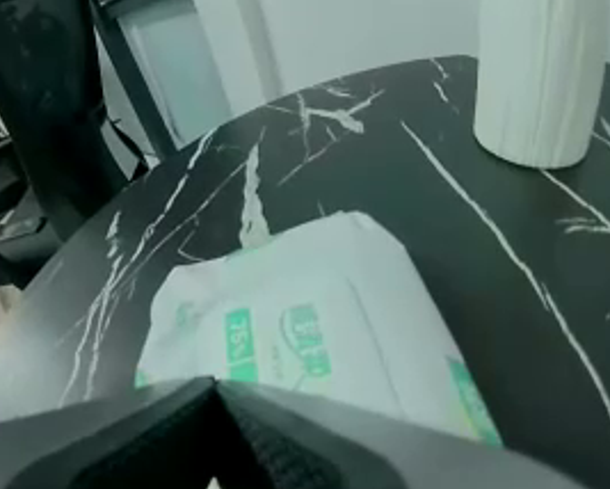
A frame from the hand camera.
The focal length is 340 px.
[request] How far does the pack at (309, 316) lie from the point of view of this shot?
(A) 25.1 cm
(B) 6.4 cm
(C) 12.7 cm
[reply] C
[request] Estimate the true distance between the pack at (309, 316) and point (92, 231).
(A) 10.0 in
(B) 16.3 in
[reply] A
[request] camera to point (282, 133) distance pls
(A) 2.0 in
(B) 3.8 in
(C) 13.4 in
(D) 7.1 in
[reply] C
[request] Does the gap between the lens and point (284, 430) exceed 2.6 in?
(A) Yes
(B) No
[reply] A
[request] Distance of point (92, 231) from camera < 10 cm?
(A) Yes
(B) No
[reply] B
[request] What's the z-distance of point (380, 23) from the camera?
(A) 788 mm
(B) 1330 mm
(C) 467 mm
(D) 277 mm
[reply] C
